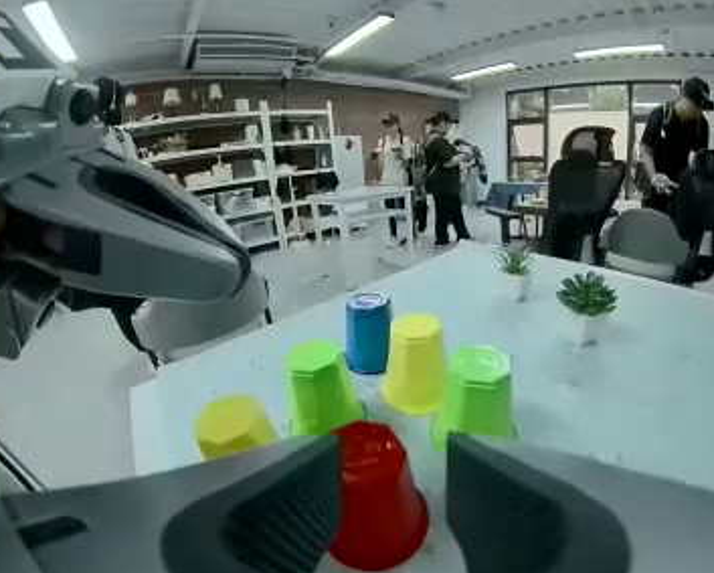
How far apart are the upturned red plastic cup near column 373, row 484 and pixel column 276, row 140 in real space, point to point?
approximately 4.47 m

how far pixel column 174, row 98 from pixel column 318, row 140
approximately 1.97 m

Pixel column 276, row 140 or the upturned red plastic cup near column 373, row 484: which one is farther away from the camera?
pixel column 276, row 140

With pixel column 318, row 140 as zero, what's the depth of pixel column 470, row 98?
approximately 0.89 m

Is pixel column 581, row 173 further away from the camera than pixel column 174, row 98?
no

